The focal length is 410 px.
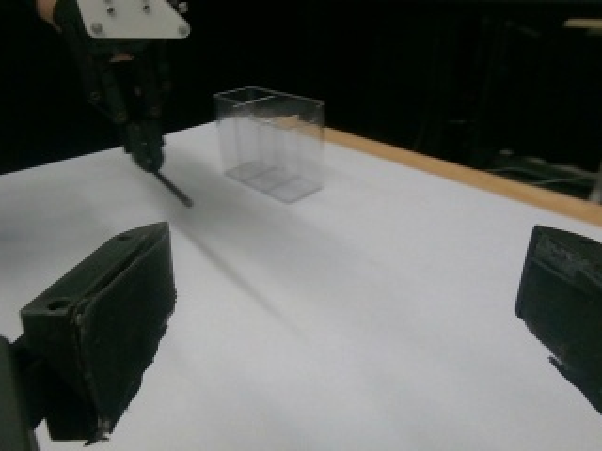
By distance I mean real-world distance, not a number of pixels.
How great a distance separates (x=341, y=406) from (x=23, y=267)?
306 mm

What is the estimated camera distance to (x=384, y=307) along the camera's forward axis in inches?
12.08

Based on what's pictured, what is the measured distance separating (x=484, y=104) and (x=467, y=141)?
160 mm

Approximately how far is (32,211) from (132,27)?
0.982 ft

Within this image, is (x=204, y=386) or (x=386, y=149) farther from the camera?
(x=386, y=149)

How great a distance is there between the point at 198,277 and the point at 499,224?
29.5 cm

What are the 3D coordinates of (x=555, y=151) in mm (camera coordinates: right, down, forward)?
(1257, -366, 1995)

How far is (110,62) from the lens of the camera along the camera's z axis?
287 millimetres

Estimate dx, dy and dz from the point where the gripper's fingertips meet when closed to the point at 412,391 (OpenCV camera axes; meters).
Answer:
(0.057, 0.091, 0.131)

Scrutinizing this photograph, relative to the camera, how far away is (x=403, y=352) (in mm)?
270

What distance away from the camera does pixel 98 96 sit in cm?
29.7

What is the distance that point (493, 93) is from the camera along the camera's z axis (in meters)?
1.55

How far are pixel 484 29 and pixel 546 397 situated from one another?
1.53m

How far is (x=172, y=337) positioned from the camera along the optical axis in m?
0.29

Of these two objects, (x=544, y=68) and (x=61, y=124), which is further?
(x=544, y=68)

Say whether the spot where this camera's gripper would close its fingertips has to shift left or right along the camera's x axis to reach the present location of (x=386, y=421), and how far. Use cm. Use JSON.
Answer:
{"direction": "right", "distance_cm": 3.8}

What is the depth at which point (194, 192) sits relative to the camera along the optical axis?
0.48m

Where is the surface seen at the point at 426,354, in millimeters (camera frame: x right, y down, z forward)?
(82, 85, 267)

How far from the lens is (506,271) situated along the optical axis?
340 mm

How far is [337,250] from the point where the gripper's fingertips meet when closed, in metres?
0.26

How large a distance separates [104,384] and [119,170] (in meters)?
0.53

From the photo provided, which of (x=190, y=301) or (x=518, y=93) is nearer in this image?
(x=190, y=301)

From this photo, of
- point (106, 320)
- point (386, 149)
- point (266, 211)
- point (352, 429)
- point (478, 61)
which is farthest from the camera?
point (478, 61)

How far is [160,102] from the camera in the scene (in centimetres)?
32.9

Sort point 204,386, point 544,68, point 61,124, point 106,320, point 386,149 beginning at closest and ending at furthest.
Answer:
point 106,320 < point 204,386 < point 386,149 < point 61,124 < point 544,68

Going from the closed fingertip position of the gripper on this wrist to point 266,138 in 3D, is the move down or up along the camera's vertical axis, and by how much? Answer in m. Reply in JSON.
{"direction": "up", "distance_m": 0.102}

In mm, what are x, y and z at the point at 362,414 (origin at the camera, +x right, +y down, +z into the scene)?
(35, 108, 231)
